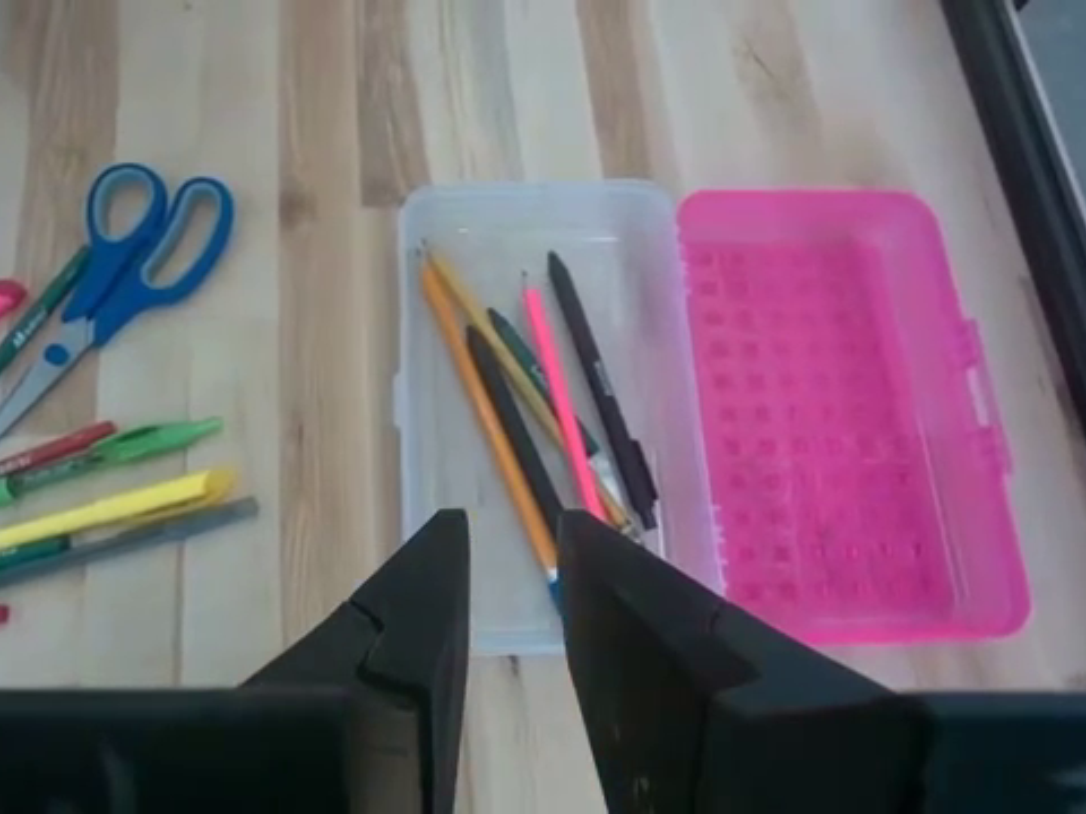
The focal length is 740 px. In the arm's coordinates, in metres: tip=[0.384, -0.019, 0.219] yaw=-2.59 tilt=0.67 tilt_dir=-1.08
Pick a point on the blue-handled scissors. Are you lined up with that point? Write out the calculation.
Blue-handled scissors: at (116, 292)
Spot straight below the gripper: (441, 611)
Error right in the image ≈ -0.162 m
Error up in the image ≈ 0.151 m
Image right, in the arm's axes = (cos(yaw), sin(yaw)) = (cos(-2.59), sin(-2.59)) = (-0.852, -0.524)
Image up, in the arm's axes = (-sin(yaw), cos(yaw)) = (0.524, -0.852)
Move = error right × image right + error up × image up = -0.162 × (-0.852, -0.524) + 0.151 × (0.524, -0.852) = (0.217, -0.044) m
Goal = tip + move = (0.384, -0.019) + (0.217, -0.044) = (0.601, -0.063) m
Distance to move = √(0.217² + (-0.044)²) = 0.221 m
Lined up (within 0.02 m)? 0.221 ≥ 0.02, so no
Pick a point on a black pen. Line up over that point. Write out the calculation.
Black pen: at (630, 460)
Spot straight below the gripper: (441, 611)
Error right in the image ≈ 0.086 m
Error up in the image ≈ 0.068 m
Image right, in the arm's axes = (cos(yaw), sin(yaw)) = (cos(-2.59), sin(-2.59)) = (-0.852, -0.524)
Image up, in the arm's axes = (-sin(yaw), cos(yaw)) = (0.524, -0.852)
Move = error right × image right + error up × image up = 0.086 × (-0.852, -0.524) + 0.068 × (0.524, -0.852) = (-0.038, -0.103) m
Goal = tip + move = (0.384, -0.019) + (-0.038, -0.103) = (0.346, -0.122) m
Distance to move = √((-0.038)² + (-0.103)²) = 0.110 m
Lined up before the move (within 0.02 m)? 0.110 ≥ 0.02, so no
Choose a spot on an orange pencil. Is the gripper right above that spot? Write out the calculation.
Orange pencil: at (535, 523)
Spot straight below the gripper: (441, 611)
Error right in the image ≈ 0.042 m
Error up in the image ≈ 0.039 m
Image right, in the arm's axes = (cos(yaw), sin(yaw)) = (cos(-2.59), sin(-2.59)) = (-0.852, -0.524)
Image up, in the arm's axes = (-sin(yaw), cos(yaw)) = (0.524, -0.852)
Move = error right × image right + error up × image up = 0.042 × (-0.852, -0.524) + 0.039 × (0.524, -0.852) = (-0.015, -0.055) m
Goal = tip + move = (0.384, -0.019) + (-0.015, -0.055) = (0.369, -0.074) m
Distance to move = √((-0.015)² + (-0.055)²) = 0.057 m
Lined up (within 0.02 m)? 0.057 ≥ 0.02, so no
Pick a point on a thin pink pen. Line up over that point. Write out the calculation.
Thin pink pen: at (535, 304)
Spot straight below the gripper: (441, 611)
Error right in the image ≈ 0.045 m
Error up in the image ≈ 0.147 m
Image right, in the arm's axes = (cos(yaw), sin(yaw)) = (cos(-2.59), sin(-2.59)) = (-0.852, -0.524)
Image up, in the arm's axes = (-sin(yaw), cos(yaw)) = (0.524, -0.852)
Move = error right × image right + error up × image up = 0.045 × (-0.852, -0.524) + 0.147 × (0.524, -0.852) = (0.039, -0.149) m
Goal = tip + move = (0.384, -0.019) + (0.039, -0.149) = (0.423, -0.168) m
Distance to move = √(0.039² + (-0.149)²) = 0.154 m
Lined up before the move (within 0.02 m)? 0.154 ≥ 0.02, so no
